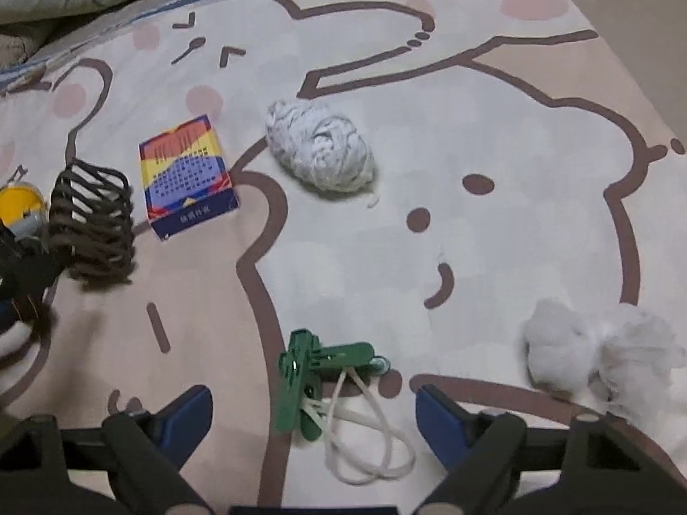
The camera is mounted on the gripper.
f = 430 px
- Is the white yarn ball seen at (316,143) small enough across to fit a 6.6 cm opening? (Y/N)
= Y
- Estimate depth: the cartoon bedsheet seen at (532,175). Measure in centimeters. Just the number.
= 23.6
